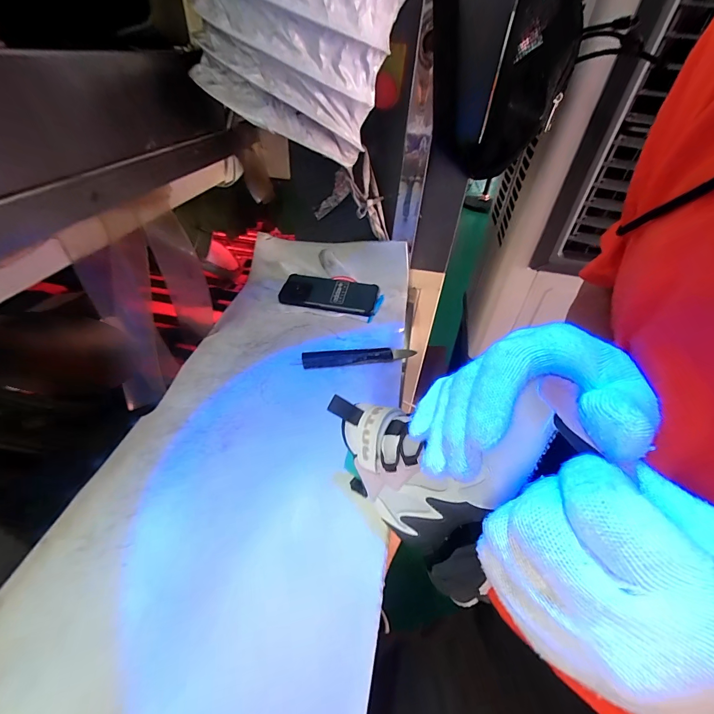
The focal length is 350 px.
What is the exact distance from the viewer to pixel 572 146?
0.572 meters

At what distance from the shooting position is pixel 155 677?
246mm

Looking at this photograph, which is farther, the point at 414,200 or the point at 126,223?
the point at 414,200

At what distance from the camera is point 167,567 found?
29.9 cm

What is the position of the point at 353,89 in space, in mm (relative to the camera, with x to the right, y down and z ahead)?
(-4, -286, 372)

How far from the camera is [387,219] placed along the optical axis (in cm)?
58.3

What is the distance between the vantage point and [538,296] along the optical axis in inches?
29.51

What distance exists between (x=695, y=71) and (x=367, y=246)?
1.535 feet

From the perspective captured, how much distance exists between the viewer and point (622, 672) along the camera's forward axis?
11.8cm

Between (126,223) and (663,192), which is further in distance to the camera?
(126,223)

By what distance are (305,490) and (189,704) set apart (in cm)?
17.0

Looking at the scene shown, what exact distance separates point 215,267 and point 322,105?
413 millimetres

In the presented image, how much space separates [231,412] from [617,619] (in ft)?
1.282

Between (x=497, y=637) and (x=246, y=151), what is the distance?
0.732 meters

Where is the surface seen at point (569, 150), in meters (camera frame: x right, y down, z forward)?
(0.353, -0.343, 0.576)

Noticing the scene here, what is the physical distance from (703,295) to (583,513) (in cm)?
14.2

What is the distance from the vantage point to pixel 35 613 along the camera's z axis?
0.265 m

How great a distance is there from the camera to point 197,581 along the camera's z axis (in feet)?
0.962

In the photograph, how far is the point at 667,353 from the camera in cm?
19.6

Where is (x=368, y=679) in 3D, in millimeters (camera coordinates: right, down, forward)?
(8, 238, 257)

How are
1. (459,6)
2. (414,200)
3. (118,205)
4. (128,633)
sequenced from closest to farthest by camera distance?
(128,633) → (118,205) → (459,6) → (414,200)

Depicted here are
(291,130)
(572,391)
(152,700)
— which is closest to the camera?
(572,391)

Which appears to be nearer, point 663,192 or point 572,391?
point 572,391
